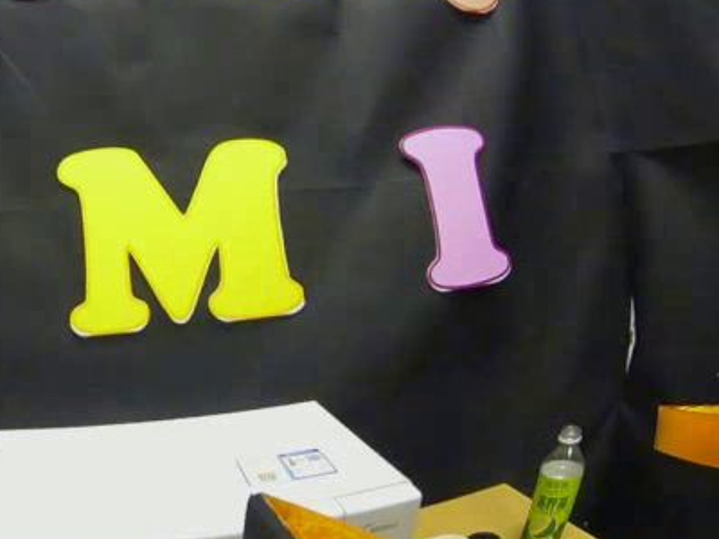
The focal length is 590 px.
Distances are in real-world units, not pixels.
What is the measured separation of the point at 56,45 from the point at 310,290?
0.581 metres

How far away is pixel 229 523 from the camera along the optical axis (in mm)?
416

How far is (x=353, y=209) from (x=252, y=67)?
30.1 cm

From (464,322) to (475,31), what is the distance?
61.8 cm

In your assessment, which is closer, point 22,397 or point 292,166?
point 22,397

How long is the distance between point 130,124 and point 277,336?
428 mm

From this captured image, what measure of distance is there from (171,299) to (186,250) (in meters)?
0.084

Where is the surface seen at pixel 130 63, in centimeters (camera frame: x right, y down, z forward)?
(-32.4, -36.1, 77.2)

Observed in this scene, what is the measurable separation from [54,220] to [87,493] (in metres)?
0.469

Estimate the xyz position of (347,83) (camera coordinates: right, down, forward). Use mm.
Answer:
(-1, -349, 934)

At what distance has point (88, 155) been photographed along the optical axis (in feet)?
2.444

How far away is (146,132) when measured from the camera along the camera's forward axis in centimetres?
78.8

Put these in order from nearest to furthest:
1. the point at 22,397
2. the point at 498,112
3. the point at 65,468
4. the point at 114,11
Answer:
the point at 65,468
the point at 22,397
the point at 114,11
the point at 498,112

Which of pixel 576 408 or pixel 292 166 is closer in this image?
pixel 292 166

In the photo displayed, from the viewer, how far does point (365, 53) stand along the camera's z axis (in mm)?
945

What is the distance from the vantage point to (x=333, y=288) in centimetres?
90.6

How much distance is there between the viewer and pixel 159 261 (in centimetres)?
79.0

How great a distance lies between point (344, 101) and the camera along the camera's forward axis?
0.930 m

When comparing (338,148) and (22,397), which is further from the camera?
(338,148)

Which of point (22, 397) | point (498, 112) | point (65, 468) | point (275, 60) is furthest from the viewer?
point (498, 112)

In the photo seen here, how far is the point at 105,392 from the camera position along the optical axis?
2.442 feet

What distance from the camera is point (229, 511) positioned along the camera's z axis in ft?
1.432

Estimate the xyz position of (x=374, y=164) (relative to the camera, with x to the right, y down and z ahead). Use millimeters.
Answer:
(32, -192, 944)
